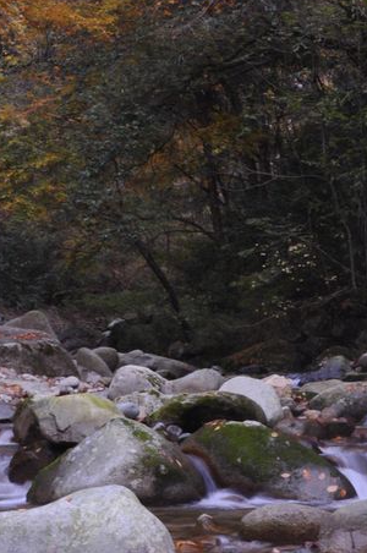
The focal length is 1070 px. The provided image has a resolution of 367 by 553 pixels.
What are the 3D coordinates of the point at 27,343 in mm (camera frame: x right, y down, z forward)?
(-2352, 1009, 16134)

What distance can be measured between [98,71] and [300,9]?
12.2 ft

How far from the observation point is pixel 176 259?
22037 millimetres

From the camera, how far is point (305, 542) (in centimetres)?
656

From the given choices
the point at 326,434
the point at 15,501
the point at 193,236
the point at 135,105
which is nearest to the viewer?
the point at 15,501

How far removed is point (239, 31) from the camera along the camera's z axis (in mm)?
17749

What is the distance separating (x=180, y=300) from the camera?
2133cm

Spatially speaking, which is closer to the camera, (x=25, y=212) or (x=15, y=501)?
(x=15, y=501)

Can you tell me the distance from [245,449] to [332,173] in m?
10.3

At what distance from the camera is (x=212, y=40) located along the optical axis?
1779 centimetres

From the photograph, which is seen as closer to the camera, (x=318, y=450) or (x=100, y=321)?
(x=318, y=450)

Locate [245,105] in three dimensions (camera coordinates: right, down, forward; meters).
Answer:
(1.10, -3.03, 18.99)

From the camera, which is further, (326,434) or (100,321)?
(100,321)

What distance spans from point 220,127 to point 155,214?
1989mm

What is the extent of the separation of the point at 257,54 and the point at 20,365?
22.2 ft

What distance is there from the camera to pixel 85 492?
19.6 ft

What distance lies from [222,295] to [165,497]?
1264 centimetres

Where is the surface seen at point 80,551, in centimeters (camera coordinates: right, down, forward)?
(-54, 145, 559)

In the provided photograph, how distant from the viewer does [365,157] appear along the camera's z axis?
700 inches

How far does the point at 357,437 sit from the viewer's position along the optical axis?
10.2 meters

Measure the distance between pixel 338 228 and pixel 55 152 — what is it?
201 inches

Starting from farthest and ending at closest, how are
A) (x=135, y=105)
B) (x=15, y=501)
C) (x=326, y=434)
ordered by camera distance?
1. (x=135, y=105)
2. (x=326, y=434)
3. (x=15, y=501)

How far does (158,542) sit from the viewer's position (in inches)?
225
